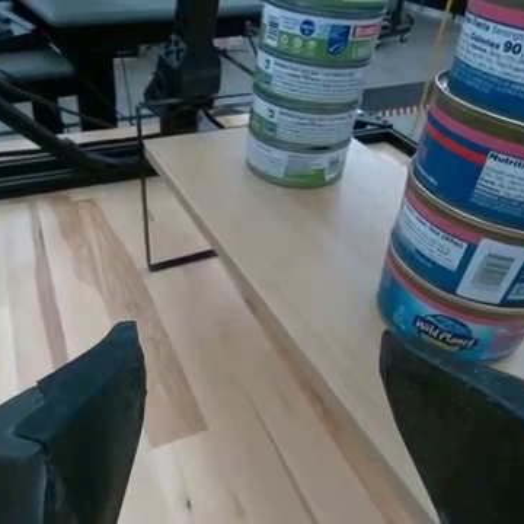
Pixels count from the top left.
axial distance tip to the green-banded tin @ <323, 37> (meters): 0.241
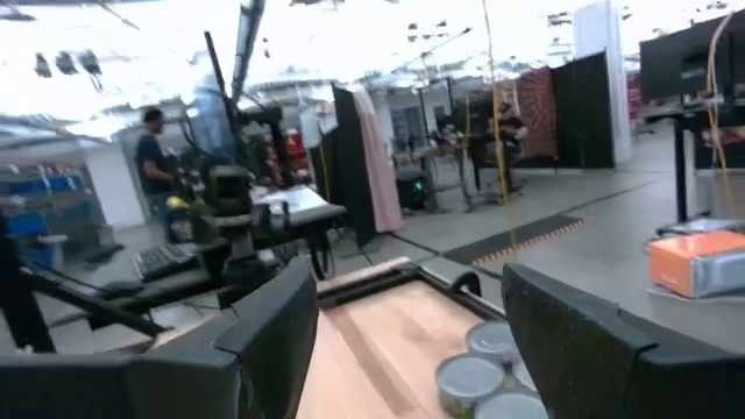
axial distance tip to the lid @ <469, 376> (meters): 0.273
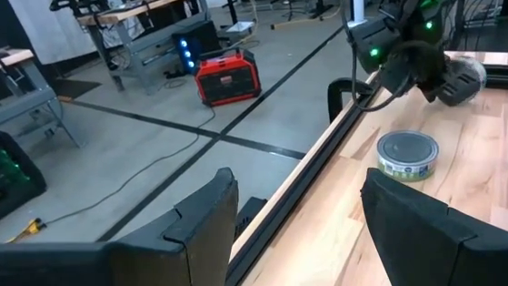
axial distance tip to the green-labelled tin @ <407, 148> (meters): 0.312
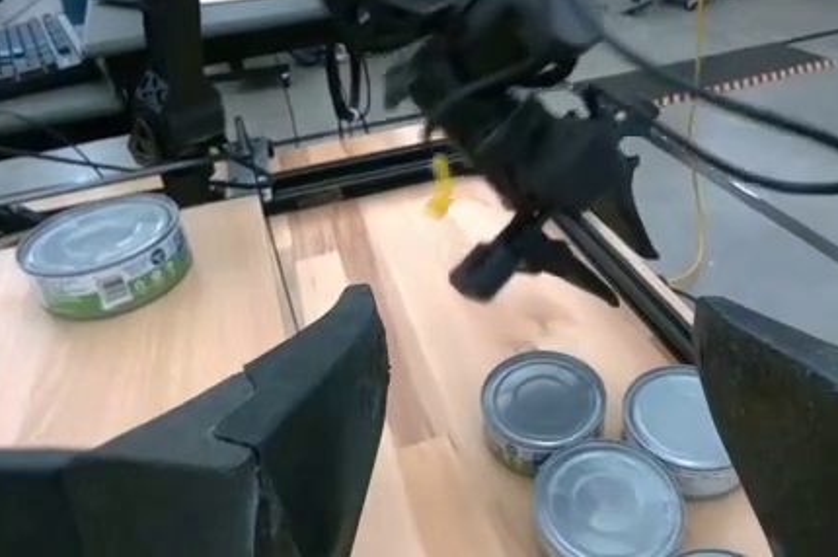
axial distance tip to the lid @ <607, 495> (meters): 0.189
